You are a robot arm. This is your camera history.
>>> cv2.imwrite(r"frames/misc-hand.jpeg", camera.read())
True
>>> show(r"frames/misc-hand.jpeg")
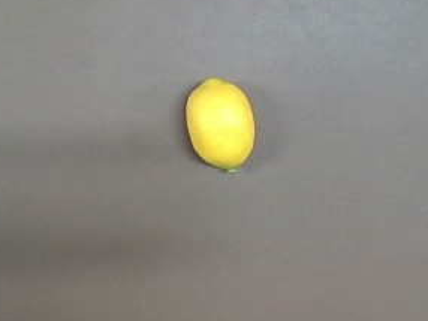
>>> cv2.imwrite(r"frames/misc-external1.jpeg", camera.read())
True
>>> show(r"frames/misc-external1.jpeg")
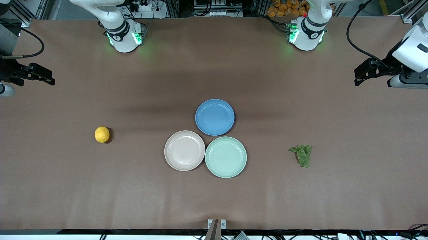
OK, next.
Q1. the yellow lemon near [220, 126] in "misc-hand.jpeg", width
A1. 65 mm

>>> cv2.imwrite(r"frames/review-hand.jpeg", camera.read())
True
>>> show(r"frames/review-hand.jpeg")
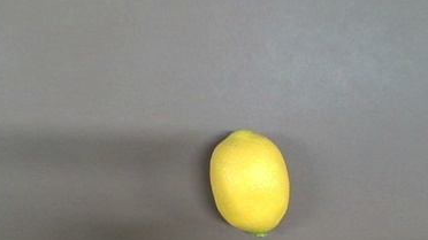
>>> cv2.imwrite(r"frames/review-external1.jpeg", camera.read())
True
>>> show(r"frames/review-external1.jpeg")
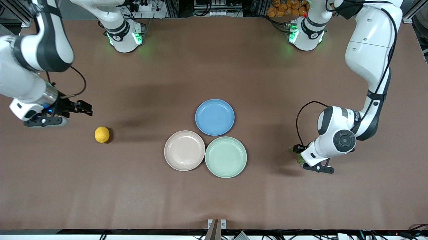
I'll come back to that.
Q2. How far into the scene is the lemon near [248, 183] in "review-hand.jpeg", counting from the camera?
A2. 346 mm

